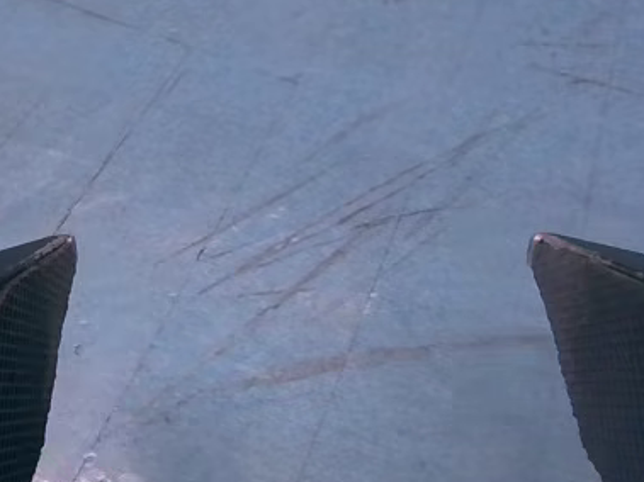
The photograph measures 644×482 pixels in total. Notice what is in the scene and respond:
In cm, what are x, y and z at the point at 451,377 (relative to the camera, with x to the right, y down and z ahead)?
(2.4, 2.5, 13.3)

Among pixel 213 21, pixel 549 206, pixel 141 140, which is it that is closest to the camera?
pixel 549 206

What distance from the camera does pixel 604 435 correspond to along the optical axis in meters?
0.09

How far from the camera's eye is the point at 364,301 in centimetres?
14.4

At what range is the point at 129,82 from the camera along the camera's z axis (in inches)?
7.64

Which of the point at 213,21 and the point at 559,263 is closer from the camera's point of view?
the point at 559,263

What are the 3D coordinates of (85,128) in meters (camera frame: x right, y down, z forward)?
(-0.067, -0.032, 0.182)

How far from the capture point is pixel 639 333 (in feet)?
0.27

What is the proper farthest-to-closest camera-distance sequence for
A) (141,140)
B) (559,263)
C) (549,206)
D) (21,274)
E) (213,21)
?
(213,21) > (141,140) > (549,206) > (559,263) > (21,274)

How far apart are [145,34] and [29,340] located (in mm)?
153

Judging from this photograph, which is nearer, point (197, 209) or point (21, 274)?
point (21, 274)

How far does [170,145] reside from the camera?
0.17 m

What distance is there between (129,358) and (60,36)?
0.419 ft

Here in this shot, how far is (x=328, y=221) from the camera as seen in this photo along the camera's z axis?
156mm

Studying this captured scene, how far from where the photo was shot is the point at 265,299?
145 mm

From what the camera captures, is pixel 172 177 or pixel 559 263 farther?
pixel 172 177

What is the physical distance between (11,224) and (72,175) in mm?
21

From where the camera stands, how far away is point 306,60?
191mm

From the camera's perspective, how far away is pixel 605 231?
5.95 inches

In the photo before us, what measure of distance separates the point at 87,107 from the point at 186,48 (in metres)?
0.04

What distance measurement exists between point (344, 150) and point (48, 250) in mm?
93

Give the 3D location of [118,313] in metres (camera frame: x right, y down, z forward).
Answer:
(-0.045, 0.016, 0.145)
